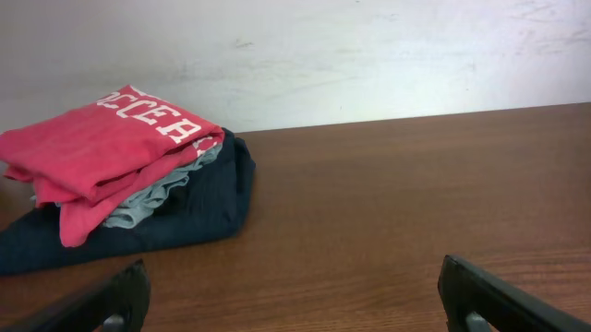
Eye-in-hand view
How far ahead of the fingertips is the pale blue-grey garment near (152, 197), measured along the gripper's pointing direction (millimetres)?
215 mm
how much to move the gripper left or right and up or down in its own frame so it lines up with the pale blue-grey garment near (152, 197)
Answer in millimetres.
Left 161 mm, then down 107 mm
